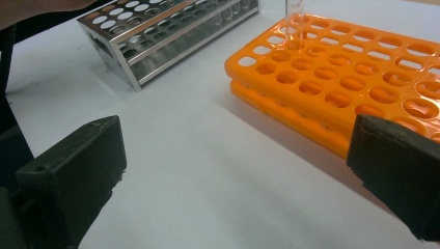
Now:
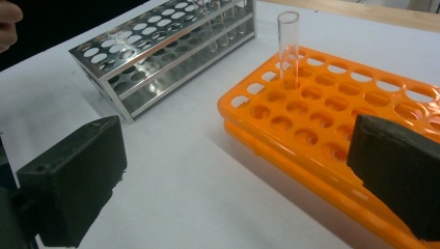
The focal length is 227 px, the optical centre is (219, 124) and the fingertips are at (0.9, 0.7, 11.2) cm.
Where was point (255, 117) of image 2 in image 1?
[262, 73]
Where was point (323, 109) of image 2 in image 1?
[326, 65]
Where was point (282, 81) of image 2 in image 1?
[287, 43]
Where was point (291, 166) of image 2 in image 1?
[294, 118]
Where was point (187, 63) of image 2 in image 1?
[191, 38]
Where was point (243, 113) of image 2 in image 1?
[250, 70]
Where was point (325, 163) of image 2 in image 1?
[329, 108]
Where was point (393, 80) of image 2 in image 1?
[394, 39]
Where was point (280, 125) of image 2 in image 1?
[286, 79]
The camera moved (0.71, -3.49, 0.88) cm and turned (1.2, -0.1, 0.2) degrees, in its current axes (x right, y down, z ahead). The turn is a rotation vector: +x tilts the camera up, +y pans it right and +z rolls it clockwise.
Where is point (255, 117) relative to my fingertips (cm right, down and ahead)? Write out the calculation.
Match in image 1: (262, 73)
Lens distortion: small
Without the rotation = (262, 73) rotated by (-1.2, 0.1, -0.2) degrees = (262, 78)
Parallax in y = 78 − 117 = -39 px
Pixels from centre = 78 − 124 = -46 px
Depth = (focal length × move down − pixels from centre × move ahead) ÷ parallax = (227 × (-3.49) − (-46) × 0.88) ÷ (-39) = (-792.23 − (-40.48)) ÷ (-39) = -751.75 ÷ (-39) = 19.3 cm
Right of the camera = (x − centre x) × depth ÷ focal length = (255 − 219) × 19.3 ÷ 227 = 3.1 cm
Down from the camera = (y − centre y) × depth ÷ focal length = (117 − 124) × 19.3 ÷ 227 = -0.6 cm
From the fingertips = (right, down, depth) − fingertips = (3.1, -0.6, 19.3) − (0.9, 0.7, 11.2) = (2.2, -1.3, 8.1) cm
Would the fingertips close on that exact spot? no
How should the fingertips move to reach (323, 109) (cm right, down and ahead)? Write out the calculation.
Match in image 1: (326, 65)
Lens distortion: small
Without the rotation = (326, 65) rotated by (-1.2, 0.1, -0.2) degrees = (326, 70)
Parallax in y = 70 − 109 = -39 px
Pixels from centre = 70 − 124 = -54 px
Depth = (focal length × move down − pixels from centre × move ahead) ÷ parallax = (227 × (-3.49) − (-54) × 0.88) ÷ (-39) = (-792.23 − (-47.52)) ÷ (-39) = -744.71 ÷ (-39) = 19.1 cm
Right of the camera = (x − centre x) × depth ÷ focal length = (323 − 219) × 19.1 ÷ 227 = 8.8 cm
Down from the camera = (y − centre y) × depth ÷ focal length = (109 − 124) × 19.1 ÷ 227 = -1.3 cm
From the fingertips = (right, down, depth) − fingertips = (8.8, -1.3, 19.1) − (0.9, 0.7, 11.2) = (7.9, -2.0, 7.9) cm
Would the fingertips close on that exact spot? no
